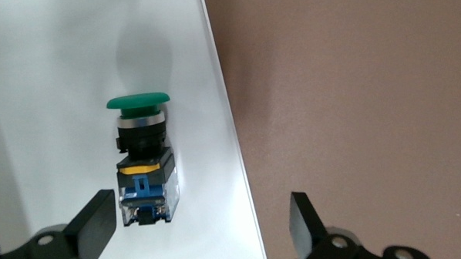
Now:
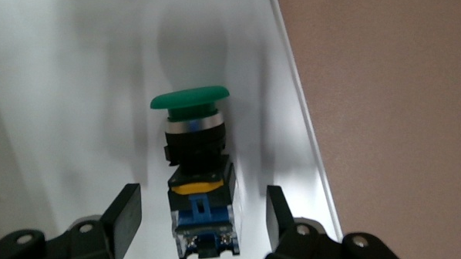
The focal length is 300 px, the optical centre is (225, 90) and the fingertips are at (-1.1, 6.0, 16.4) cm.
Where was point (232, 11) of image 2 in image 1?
[175, 32]
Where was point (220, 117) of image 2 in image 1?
[162, 116]
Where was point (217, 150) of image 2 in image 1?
[157, 142]
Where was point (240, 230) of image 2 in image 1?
[175, 204]
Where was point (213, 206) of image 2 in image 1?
[151, 184]
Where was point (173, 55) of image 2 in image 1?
[129, 64]
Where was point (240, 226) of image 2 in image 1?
[176, 201]
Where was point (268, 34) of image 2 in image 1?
[202, 52]
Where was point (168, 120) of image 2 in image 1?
[120, 118]
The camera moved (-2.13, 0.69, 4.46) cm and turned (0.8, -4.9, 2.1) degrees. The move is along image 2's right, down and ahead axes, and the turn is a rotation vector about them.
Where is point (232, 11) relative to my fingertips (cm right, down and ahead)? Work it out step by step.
Same point in image 1: (175, 32)
Lens distortion: small
Without the rotation = (175, 32) rotated by (-0.8, 4.9, -2.1) degrees = (199, 38)
Shift in x = 199 - 232 = -33 px
Pixels from centre = 199 - 225 = -26 px
Depth = (focal length * move right - pixels from centre * move ahead) / shift = (300 * (-2.13) - (-26) * 4.46) / (-33) = (-639 - (-115.96)) / (-33) = -523.04 / (-33) = 15.8 cm
Right of the camera = (x - centre x) * depth / focal length = (232 - 225) * 15.8 / 300 = 0.4 cm
Down from the camera = (y - centre y) * depth / focal length = (11 - 90) * 15.8 / 300 = -4.2 cm
Offset = (right, down, depth) - fingertips = (0.4, -4.2, 15.8) - (-1.1, 6.0, 16.4) = (1.5, -10.2, -0.6) cm
Between the fingers? no
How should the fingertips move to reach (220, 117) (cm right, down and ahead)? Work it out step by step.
Same point in image 1: (162, 116)
Lens distortion: small
Without the rotation = (162, 116) rotated by (-0.8, 4.9, -2.1) degrees = (189, 122)
Shift in x = 189 - 220 = -31 px
Pixels from centre = 189 - 225 = -36 px
Depth = (focal length * move right - pixels from centre * move ahead) / shift = (300 * (-2.13) - (-36) * 4.46) / (-31) = (-639 - (-160.56)) / (-31) = -478.44 / (-31) = 15.4 cm
Right of the camera = (x - centre x) * depth / focal length = (220 - 225) * 15.4 / 300 = -0.3 cm
Down from the camera = (y - centre y) * depth / focal length = (117 - 90) * 15.4 / 300 = 1.4 cm
Offset = (right, down, depth) - fingertips = (-0.3, 1.4, 15.4) - (-1.1, 6.0, 16.4) = (0.8, -4.6, -1.0) cm
Between the fingers? no
